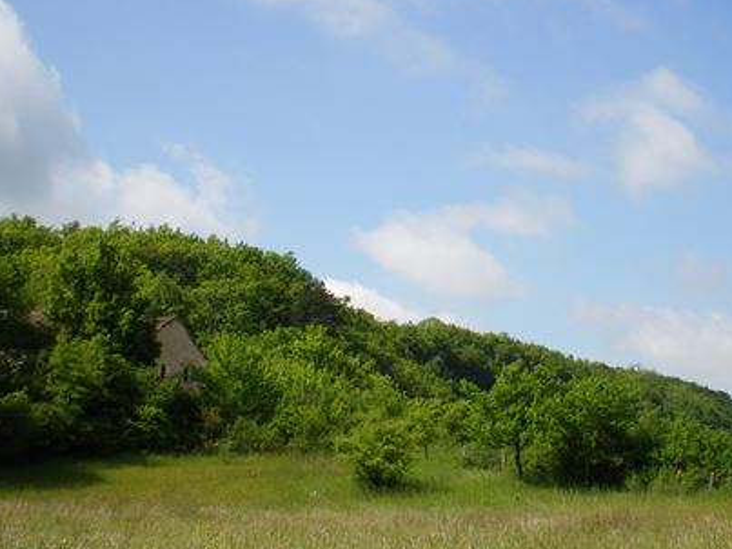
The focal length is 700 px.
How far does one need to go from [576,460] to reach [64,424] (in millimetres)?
25822

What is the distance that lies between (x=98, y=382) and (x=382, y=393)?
61.8ft

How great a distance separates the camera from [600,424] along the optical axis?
33082 millimetres

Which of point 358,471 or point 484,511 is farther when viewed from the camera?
point 358,471

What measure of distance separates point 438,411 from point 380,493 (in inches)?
835

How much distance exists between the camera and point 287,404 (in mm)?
45174

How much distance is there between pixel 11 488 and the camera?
2903cm

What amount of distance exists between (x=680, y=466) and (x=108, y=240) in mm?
36792

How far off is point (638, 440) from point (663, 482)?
2.93m

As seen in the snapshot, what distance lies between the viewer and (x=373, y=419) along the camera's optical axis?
32.9 meters

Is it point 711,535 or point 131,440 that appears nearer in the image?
point 711,535

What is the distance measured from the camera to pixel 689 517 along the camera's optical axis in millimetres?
14886

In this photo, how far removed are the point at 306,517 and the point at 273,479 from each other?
56.8 feet

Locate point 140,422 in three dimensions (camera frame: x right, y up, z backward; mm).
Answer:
(-12459, -8389, -40065)

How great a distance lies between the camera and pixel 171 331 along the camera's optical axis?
61.3 meters

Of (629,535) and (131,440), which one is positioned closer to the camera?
(629,535)

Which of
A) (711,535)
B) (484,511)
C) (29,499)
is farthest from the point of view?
(29,499)

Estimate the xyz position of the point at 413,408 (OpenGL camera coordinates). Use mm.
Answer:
(2819, -7915, -40426)

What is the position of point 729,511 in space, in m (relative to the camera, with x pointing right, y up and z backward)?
(10.30, -6.73, -18.28)

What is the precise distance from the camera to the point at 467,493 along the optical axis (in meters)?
30.4

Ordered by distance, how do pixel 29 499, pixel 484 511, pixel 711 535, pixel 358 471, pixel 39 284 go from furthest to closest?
pixel 39 284 > pixel 358 471 > pixel 29 499 > pixel 484 511 > pixel 711 535

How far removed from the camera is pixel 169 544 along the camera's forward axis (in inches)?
356

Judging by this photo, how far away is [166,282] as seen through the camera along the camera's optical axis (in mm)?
79508
